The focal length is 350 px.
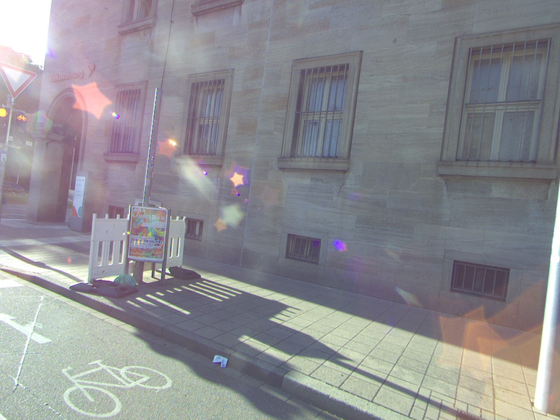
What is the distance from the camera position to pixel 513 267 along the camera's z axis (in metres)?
5.68

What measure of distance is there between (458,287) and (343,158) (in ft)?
10.4

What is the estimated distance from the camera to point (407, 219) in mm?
6524

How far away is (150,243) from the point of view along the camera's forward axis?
573 cm

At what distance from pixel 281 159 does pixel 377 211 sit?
2.44 metres

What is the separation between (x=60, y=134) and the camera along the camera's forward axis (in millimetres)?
13876

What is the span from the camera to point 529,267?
5577 millimetres

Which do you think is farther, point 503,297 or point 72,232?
point 72,232

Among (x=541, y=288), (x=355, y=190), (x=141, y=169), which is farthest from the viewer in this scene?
(x=141, y=169)

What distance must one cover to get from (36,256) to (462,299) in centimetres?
859

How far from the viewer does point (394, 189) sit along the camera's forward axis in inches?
264

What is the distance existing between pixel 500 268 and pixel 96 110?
12501mm

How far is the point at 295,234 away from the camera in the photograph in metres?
7.68

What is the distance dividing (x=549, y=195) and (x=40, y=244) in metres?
11.0

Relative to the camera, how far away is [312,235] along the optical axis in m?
7.49

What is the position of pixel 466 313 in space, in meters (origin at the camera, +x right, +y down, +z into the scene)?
(3.18, 1.70, 5.91)

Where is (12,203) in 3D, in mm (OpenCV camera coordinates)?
(-16985, -420, 21541)

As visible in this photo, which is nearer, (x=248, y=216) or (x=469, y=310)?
(x=469, y=310)

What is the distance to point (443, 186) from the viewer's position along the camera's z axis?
6.28 meters

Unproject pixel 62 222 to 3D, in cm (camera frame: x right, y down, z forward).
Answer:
(-921, 52, 1439)

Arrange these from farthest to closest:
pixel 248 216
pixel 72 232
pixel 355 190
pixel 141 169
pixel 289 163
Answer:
1. pixel 72 232
2. pixel 141 169
3. pixel 248 216
4. pixel 289 163
5. pixel 355 190

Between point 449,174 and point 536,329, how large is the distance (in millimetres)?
2706

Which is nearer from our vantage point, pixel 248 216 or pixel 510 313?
pixel 510 313
